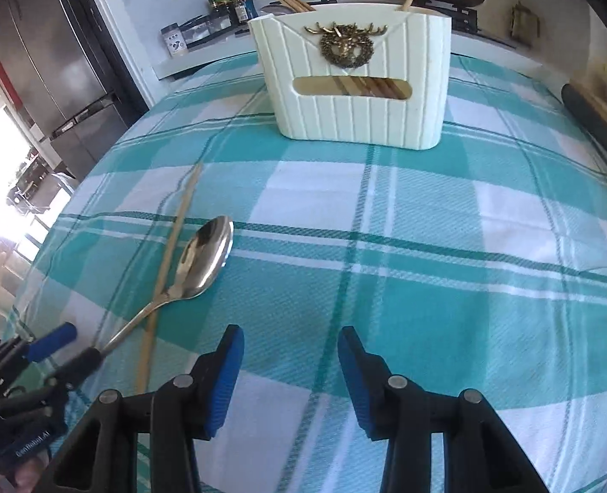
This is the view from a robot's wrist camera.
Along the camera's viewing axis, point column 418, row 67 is 5.6in out.
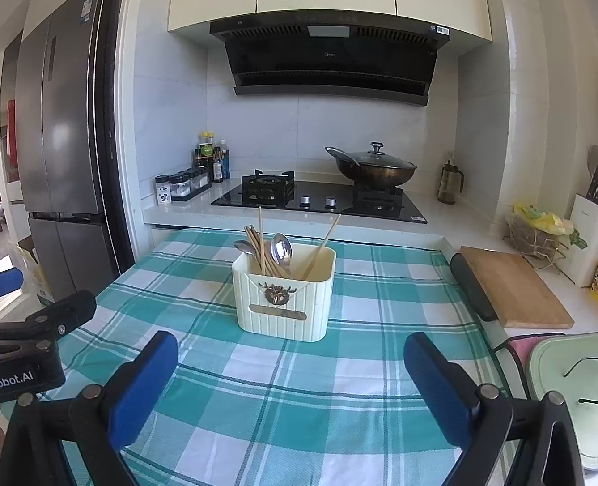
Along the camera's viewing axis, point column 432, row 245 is 30.1in out.
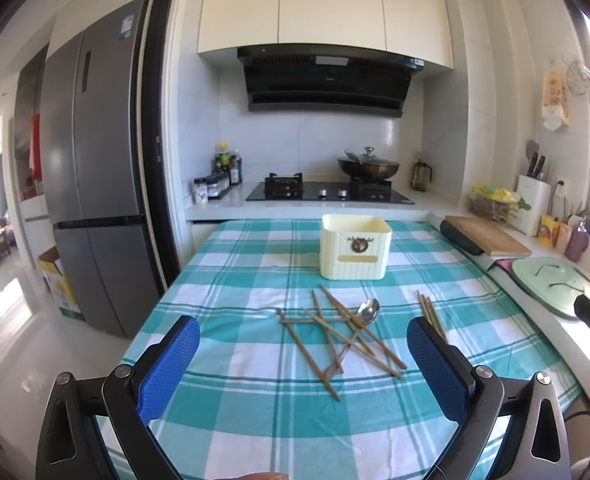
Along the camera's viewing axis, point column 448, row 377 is 2.6in out.
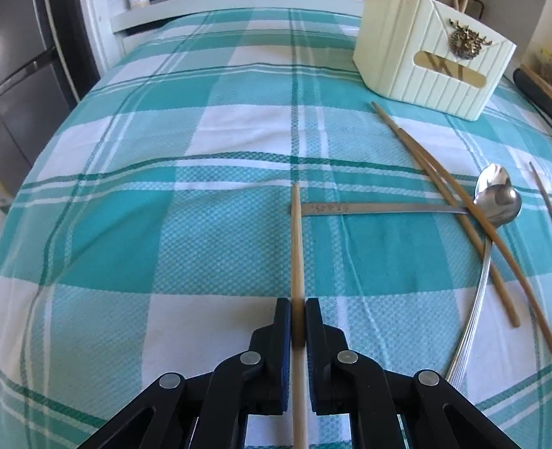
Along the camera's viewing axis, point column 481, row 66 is 6.7in out.
